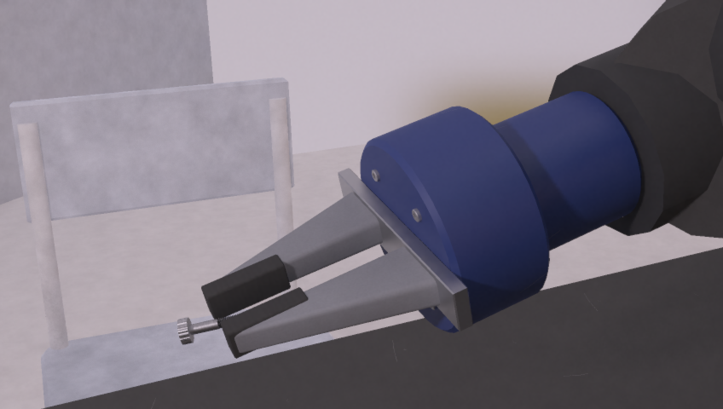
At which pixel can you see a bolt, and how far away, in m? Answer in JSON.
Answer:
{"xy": [193, 329], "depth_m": 0.327}

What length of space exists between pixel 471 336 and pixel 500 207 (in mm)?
389

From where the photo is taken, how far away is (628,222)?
1.240ft

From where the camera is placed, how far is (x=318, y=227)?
1.173 feet

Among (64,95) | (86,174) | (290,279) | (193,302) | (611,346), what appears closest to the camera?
(290,279)

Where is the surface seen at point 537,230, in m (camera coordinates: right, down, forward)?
(0.063, 0.009, 0.323)

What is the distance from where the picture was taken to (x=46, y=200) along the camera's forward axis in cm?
135.1

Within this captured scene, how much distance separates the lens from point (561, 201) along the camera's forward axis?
0.340m

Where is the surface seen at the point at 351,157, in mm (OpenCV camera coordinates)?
(-48, -233, 4421)

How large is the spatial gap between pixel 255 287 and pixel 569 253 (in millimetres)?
2803

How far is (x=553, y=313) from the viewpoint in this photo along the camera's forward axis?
2.388 ft

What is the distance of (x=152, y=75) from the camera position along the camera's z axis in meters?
4.699

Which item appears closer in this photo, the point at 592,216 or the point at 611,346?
the point at 592,216

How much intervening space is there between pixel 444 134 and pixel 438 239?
0.041 m

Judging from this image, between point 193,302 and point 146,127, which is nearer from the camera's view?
point 146,127

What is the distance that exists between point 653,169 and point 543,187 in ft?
0.151

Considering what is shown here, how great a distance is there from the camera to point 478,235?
1.036ft

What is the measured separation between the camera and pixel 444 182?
317 mm
